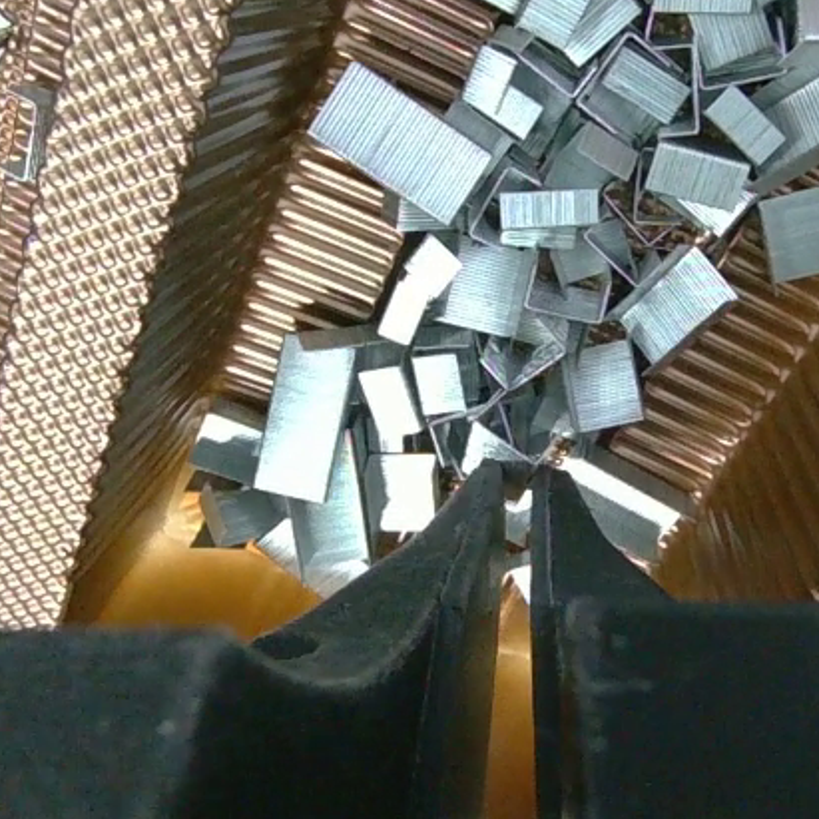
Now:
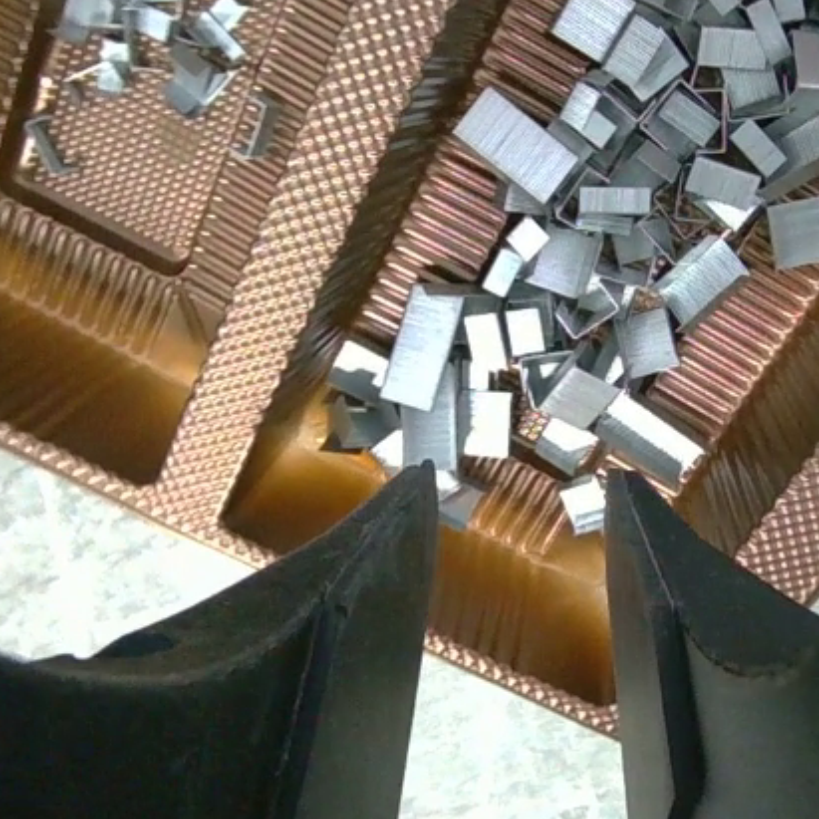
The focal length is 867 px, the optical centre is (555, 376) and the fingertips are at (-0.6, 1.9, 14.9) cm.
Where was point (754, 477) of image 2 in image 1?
[754, 545]
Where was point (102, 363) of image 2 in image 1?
out of view
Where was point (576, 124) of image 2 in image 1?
[486, 106]
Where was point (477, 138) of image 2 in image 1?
[348, 133]
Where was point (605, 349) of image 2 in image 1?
[549, 396]
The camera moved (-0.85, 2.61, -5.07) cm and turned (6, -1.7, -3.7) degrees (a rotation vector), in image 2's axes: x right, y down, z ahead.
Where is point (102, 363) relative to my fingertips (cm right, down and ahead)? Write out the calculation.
In image 1: out of view, so can't triangulate
Estimated depth ≈ 20.4 cm
Right of the camera = (x - centre x) * depth / focal length = (102 - 555) * 20.4 / 867 = -10.7 cm
Down from the camera = (y - centre y) * depth / focal length = (363 - 376) * 20.4 / 867 = -0.3 cm
Offset = (right, down, depth) - fingertips = (-10.7, -0.3, 20.4) - (-0.6, 1.9, 14.9) = (-10.1, -2.2, 5.5) cm
Between the fingers? no
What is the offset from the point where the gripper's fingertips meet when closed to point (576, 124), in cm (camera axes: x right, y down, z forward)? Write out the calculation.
In image 1: (486, 106)
Lens distortion: small
Corrected for the turn = (486, 106) rotated by (-6, 1.7, 3.7) degrees = (528, 200)
Shift in y = 200 - 124 = 76 px
Pixels from centre = 200 - 376 = -176 px
Depth = (focal length * move down - pixels from centre * move ahead) / shift = (867 * 2.61 - (-176) * (-5.07)) / 76 = (2262.87 - 892.32) / 76 = 1370.55 / 76 = 18.0 cm
Right of the camera = (x - centre x) * depth / focal length = (576 - 555) * 18.0 / 867 = 0.4 cm
Down from the camera = (y - centre y) * depth / focal length = (124 - 376) * 18.0 / 867 = -5.2 cm
Offset = (right, down, depth) - fingertips = (0.4, -5.2, 18.0) - (-0.6, 1.9, 14.9) = (1.0, -7.1, 3.1) cm
Between the fingers? no
